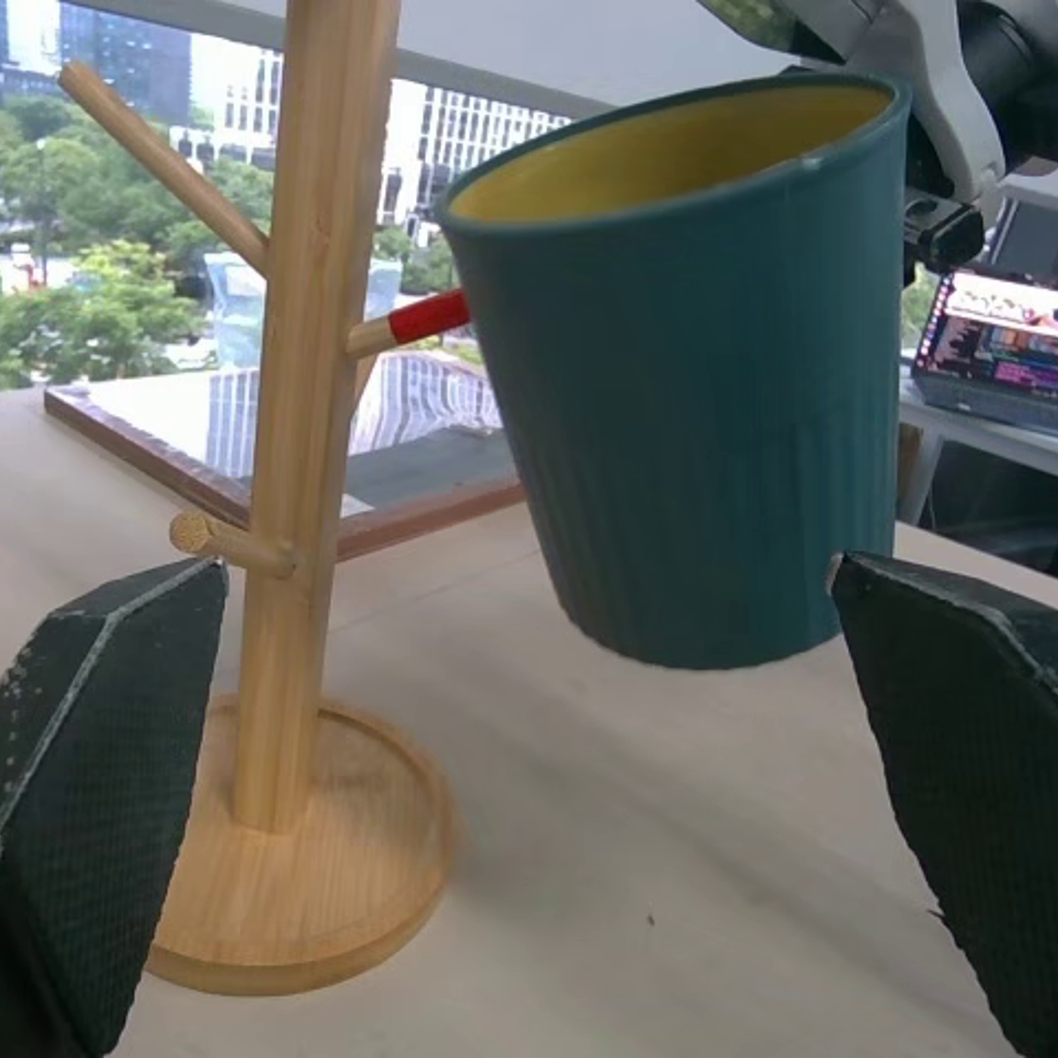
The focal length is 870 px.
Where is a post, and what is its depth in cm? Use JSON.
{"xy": [336, 38], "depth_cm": 17.0}
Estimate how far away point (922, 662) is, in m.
0.082
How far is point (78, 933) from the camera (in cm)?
6.4
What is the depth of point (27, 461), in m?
0.530
